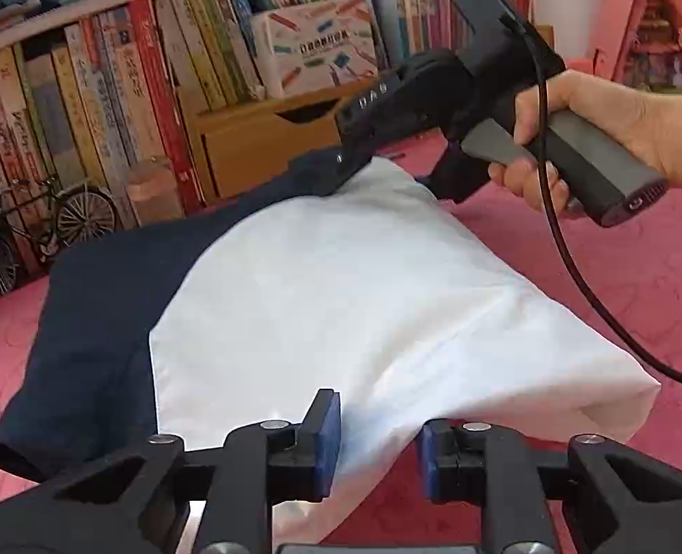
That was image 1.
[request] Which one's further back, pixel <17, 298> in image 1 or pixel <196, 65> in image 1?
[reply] pixel <196, 65> in image 1
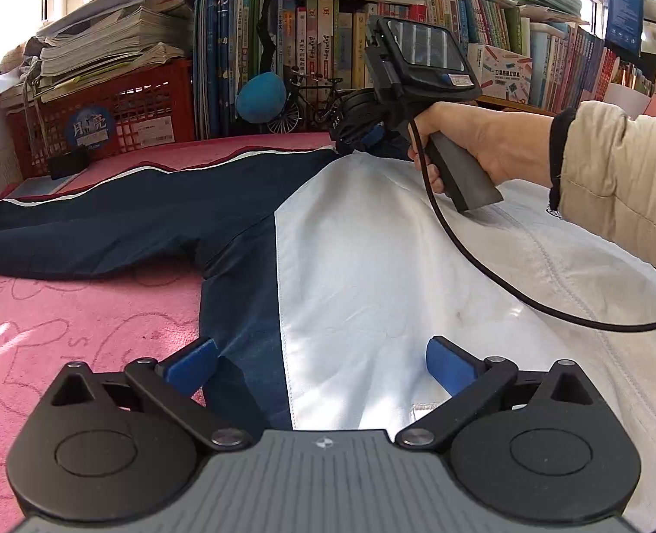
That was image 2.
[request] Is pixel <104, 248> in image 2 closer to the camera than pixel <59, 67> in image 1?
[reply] yes
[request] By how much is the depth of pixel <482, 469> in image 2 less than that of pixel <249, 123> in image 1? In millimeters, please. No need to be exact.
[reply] 446 mm
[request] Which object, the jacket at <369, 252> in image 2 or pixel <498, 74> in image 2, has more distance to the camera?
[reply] pixel <498, 74> in image 2
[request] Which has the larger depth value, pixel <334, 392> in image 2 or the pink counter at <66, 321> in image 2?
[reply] the pink counter at <66, 321> in image 2
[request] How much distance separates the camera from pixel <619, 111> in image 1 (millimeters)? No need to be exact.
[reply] around 231 mm
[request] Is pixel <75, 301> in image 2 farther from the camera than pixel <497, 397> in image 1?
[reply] yes
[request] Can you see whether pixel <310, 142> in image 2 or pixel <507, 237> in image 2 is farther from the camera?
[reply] pixel <310, 142> in image 2
